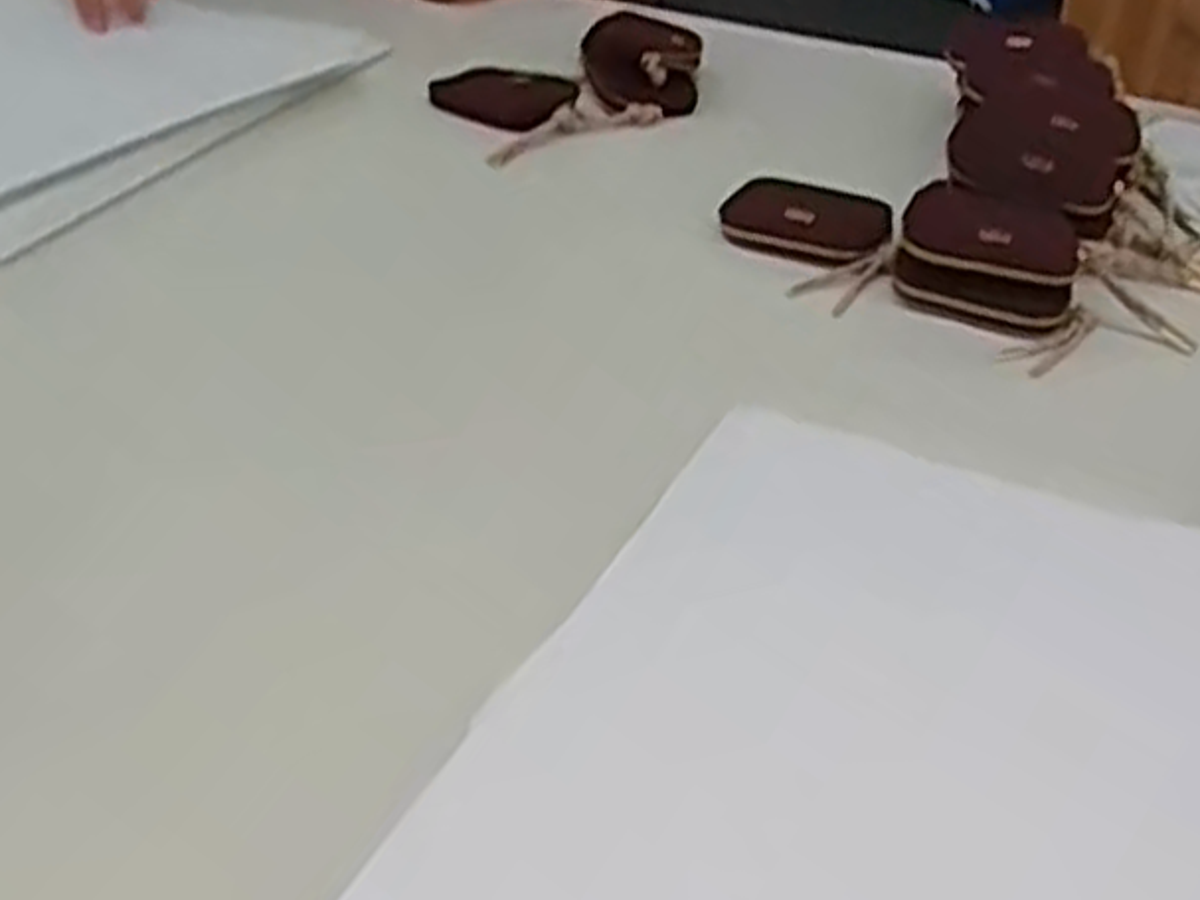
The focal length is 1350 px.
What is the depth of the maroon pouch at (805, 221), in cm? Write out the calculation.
Opposite edges: (721, 204), (888, 241)
Actual span ≈ 12.2 cm
Apparent span = √((888 - 721)² + (241 - 204)²) = 171 px
Depth = focal length · actual span / apparent span = 1350 · 12.2 / 171 = 96.3 cm
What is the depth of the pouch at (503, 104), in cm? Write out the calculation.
Opposite edges: (428, 87), (570, 104)
Actual span ≈ 11.7 cm
Apparent span = √((570 - 428)² + (104 - 87)²) = 143 px
Depth = focal length · actual span / apparent span = 1350 · 11.7 / 143 = 110.5 cm
